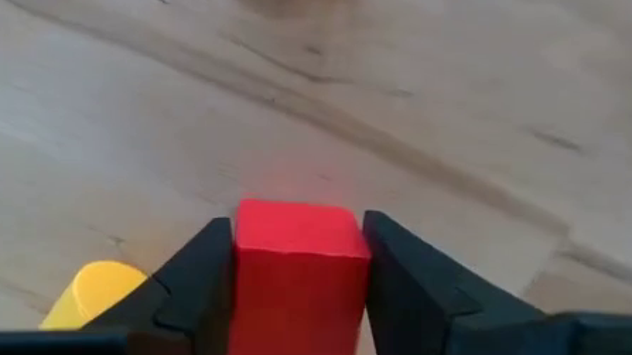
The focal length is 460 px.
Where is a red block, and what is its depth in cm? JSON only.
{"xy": [297, 283], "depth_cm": 9.0}
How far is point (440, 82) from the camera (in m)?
0.11
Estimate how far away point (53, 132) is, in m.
0.12
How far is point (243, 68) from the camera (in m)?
0.12
